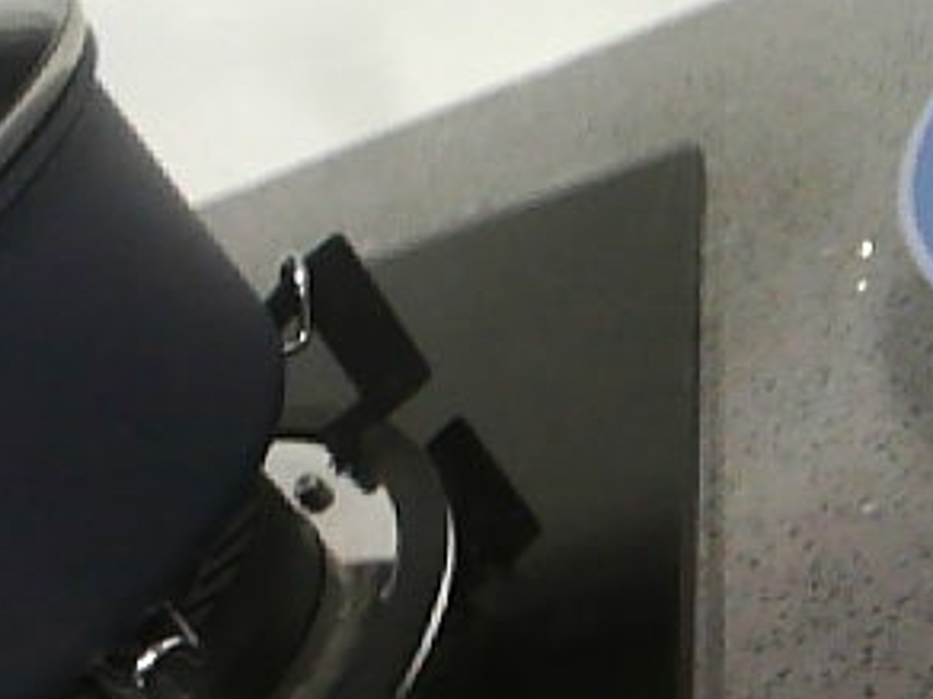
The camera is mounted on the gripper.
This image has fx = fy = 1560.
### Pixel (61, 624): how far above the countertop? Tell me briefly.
Its height is 3.1 inches.

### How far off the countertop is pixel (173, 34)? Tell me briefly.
Its height is 2.4 inches.

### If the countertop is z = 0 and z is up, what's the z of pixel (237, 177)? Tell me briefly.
It's 0.0 inches up.

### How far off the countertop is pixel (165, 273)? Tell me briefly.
Its height is 4.3 inches.

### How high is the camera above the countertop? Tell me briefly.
It's 9.2 inches up.

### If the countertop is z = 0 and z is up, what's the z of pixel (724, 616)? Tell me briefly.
Its height is 0.0 inches.

